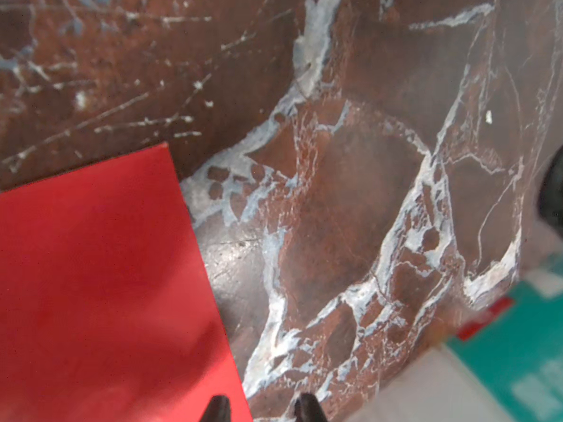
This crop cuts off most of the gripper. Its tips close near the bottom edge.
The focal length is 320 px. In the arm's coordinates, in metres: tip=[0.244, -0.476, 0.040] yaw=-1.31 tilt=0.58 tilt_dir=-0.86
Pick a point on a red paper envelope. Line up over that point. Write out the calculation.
Red paper envelope: at (6, 316)
Where the gripper would land: (230, 367)
Gap right in the picture ~ -0.059 m
Gap up in the picture ~ 0.034 m
Picture right, in the arm's axes = (cos(yaw), sin(yaw)) = (cos(-1.31), sin(-1.31)) = (0.258, -0.966)
Picture up, in the arm's axes = (-sin(yaw), cos(yaw)) = (0.966, 0.258)
Move = gap right * picture right + gap up * picture up = -0.059 * (0.258, -0.966) + 0.034 * (0.966, 0.258) = (0.018, 0.066) m
New position = tip + move = (0.244, -0.476) + (0.018, 0.066) = (0.262, -0.410) m
Distance to move = sqrt(0.018**2 + 0.066**2) = 0.068 m
Lined up to begin with (within 0.02 m)? 0.068 >= 0.02, so no
